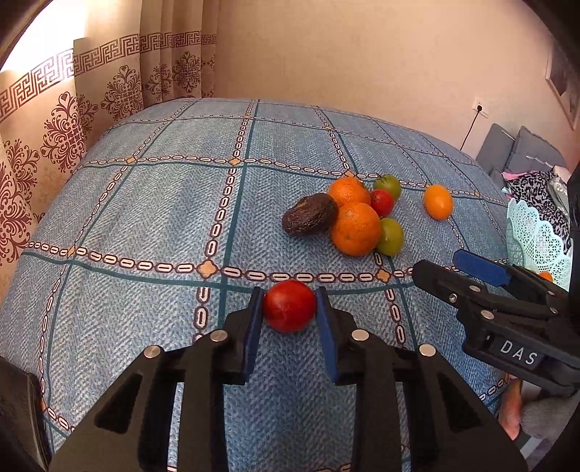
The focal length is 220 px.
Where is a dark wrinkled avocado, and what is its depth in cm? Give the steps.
Pixel: (315, 214)
Opposite edges: (282, 221), (337, 208)
Apparent size = sqrt((337 - 282)^2 + (221 - 208)^2) = 57 px
Physical size: about 3.9 cm
Depth = focal length * physical size / apparent size = 220 * 3.9 / 57 = 15.1 cm
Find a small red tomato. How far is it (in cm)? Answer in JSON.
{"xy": [289, 307], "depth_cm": 10.8}
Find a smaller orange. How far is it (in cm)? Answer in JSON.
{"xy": [438, 200], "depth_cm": 20.1}
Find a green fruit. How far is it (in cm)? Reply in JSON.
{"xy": [391, 240], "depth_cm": 16.1}
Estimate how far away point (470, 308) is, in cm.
7.7
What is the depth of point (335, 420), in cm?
9.1
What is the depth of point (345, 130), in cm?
33.5
